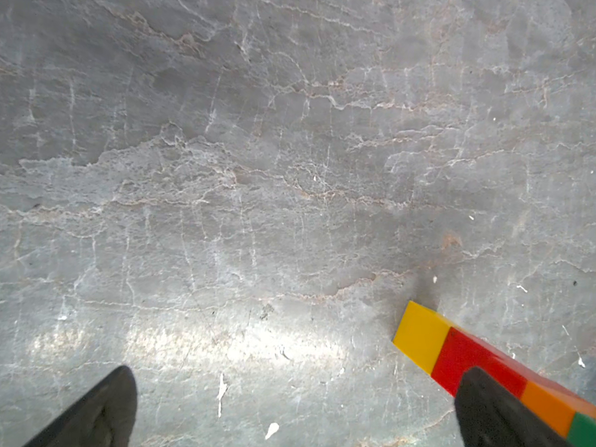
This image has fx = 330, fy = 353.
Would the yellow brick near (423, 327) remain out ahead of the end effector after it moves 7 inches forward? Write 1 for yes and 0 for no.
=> 0
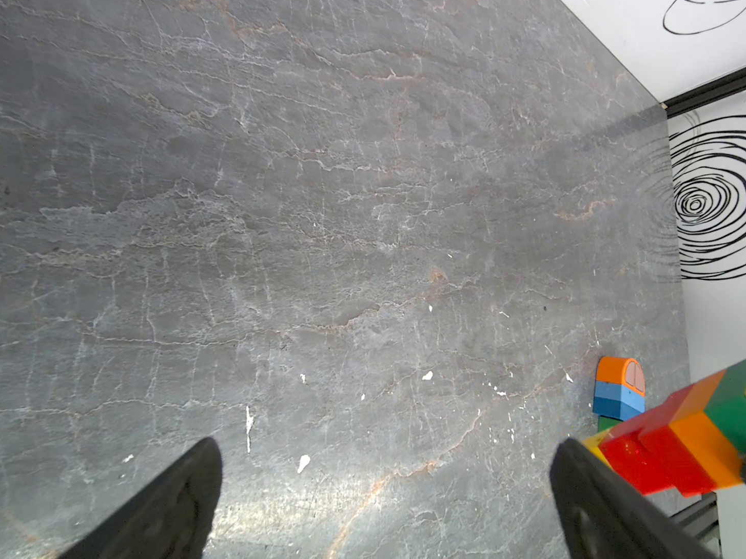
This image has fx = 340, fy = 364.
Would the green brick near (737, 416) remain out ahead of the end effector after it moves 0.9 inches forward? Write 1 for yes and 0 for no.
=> 1
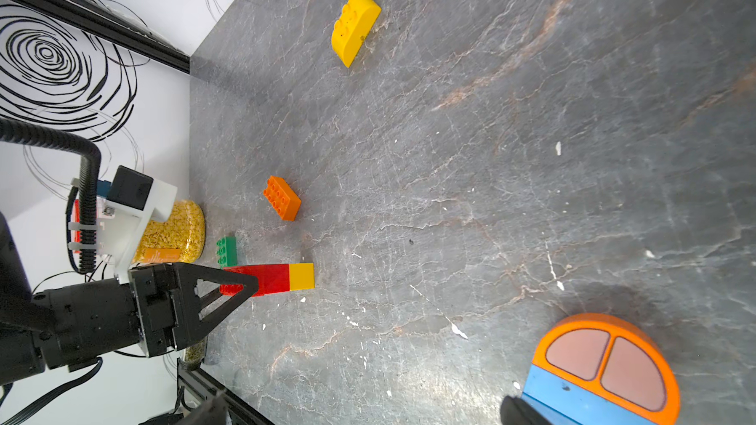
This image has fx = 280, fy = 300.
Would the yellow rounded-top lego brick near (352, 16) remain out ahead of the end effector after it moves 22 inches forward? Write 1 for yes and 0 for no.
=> 0
